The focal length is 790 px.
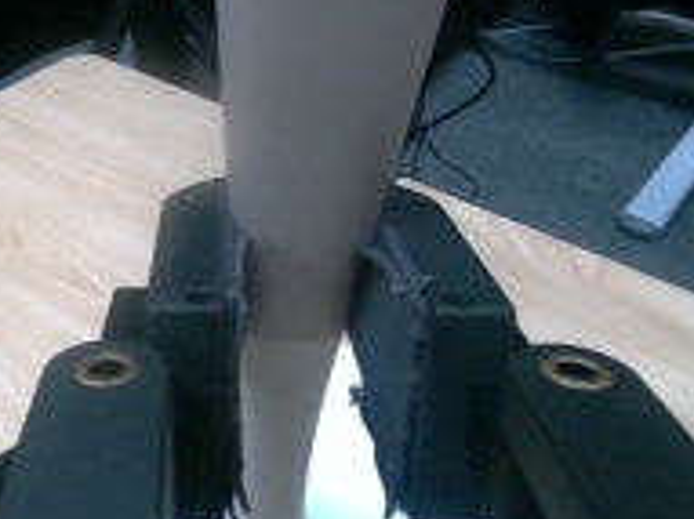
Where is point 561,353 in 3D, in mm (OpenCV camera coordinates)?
(19, 9, 77)

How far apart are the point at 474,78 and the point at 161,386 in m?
1.830

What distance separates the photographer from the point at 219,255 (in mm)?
83

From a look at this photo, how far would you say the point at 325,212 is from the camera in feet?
0.280

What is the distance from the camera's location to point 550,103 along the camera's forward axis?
174.4 cm

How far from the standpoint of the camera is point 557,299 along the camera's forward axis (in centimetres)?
44.9

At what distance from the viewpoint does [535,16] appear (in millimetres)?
2024

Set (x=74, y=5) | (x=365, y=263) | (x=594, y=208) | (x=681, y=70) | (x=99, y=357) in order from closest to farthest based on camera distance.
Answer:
(x=99, y=357) → (x=365, y=263) → (x=594, y=208) → (x=74, y=5) → (x=681, y=70)

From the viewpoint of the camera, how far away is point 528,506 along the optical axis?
0.075 m

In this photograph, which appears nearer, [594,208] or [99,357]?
[99,357]

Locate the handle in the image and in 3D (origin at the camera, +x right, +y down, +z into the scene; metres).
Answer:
(321,52), at (-0.002, -0.019, 0.071)

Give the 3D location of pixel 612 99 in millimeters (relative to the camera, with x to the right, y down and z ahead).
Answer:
(553, -343, 1769)

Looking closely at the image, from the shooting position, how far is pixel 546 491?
0.220ft

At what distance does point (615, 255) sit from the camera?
1.379m

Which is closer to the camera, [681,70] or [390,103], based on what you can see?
[390,103]

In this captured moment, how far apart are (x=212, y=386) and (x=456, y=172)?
4.898 feet

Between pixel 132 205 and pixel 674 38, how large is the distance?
1738mm
